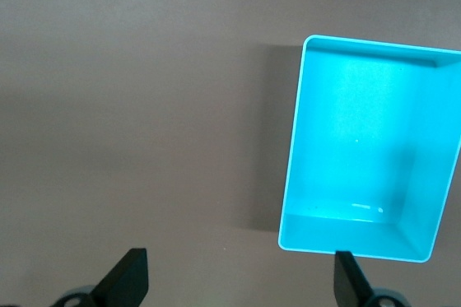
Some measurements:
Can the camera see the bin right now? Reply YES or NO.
YES
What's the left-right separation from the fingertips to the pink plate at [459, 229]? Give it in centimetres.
I'd need a view that shows the pink plate, and this one doesn't.
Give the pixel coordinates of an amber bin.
I can't spot any amber bin.
